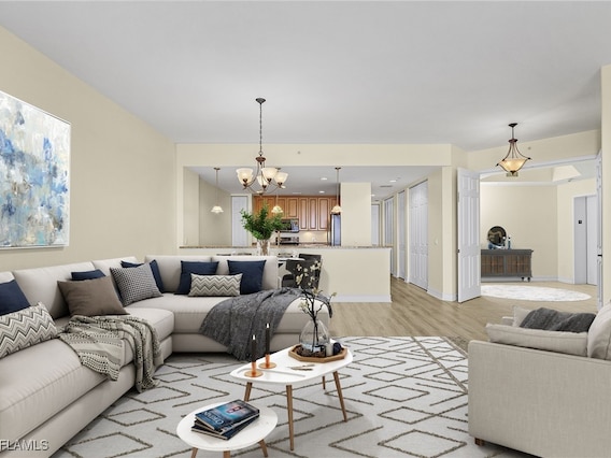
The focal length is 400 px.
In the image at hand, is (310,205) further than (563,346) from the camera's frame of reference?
Yes

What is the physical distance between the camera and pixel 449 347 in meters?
4.10

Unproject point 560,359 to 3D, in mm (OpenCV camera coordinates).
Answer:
(1231, 629, 1888)

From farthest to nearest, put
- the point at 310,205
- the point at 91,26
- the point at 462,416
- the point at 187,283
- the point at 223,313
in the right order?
the point at 310,205, the point at 187,283, the point at 223,313, the point at 91,26, the point at 462,416

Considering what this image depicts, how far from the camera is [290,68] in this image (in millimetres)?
3862

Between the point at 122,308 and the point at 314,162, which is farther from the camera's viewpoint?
the point at 314,162

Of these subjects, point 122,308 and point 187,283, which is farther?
point 187,283

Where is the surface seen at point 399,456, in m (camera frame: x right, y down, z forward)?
(0.50, 1.19, 2.09)

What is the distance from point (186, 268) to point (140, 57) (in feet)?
7.22

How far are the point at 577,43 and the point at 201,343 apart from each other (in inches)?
167

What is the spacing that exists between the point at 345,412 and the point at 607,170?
11.2 ft

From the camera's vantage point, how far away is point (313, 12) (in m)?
2.89

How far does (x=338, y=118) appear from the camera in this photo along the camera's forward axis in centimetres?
548

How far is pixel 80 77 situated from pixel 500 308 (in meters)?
6.57

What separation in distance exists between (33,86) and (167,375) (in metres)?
2.72

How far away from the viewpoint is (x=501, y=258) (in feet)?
33.0

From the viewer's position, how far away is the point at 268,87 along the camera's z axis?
4367 mm

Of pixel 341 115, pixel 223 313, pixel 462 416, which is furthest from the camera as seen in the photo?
pixel 341 115

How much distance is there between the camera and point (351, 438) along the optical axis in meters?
2.29

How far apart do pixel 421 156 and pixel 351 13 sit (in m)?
4.41

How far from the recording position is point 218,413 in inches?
75.2

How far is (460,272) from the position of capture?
22.7 ft

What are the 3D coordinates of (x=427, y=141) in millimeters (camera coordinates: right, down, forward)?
(2083, -1492, 6751)
